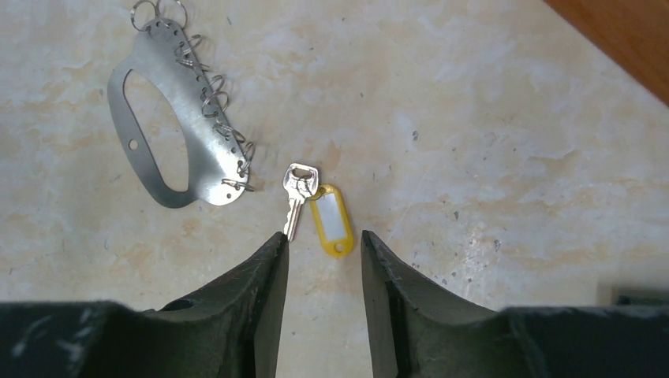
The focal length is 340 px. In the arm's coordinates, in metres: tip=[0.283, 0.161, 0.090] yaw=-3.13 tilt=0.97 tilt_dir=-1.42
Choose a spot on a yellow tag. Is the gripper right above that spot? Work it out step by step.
Yellow tag: at (328, 209)
Where the gripper would land: (349, 233)
Error right in the image ~ -0.014 m
Error up in the image ~ 0.015 m
Image right, in the arm's axes = (cos(yaw), sin(yaw)) = (cos(-3.13), sin(-3.13)) = (-1.000, -0.012)
Image up, in the arm's axes = (-sin(yaw), cos(yaw)) = (0.012, -1.000)
Move = error right * image right + error up * image up = -0.014 * (-1.000, -0.012) + 0.015 * (0.012, -1.000) = (0.014, -0.015) m
Target = tip + move = (0.283, 0.161) + (0.014, -0.015) = (0.297, 0.146) m
Distance to move = sqrt(0.014**2 + (-0.015)**2) = 0.021 m
Lined up (within 0.02 m)? 0.021 >= 0.02, so no
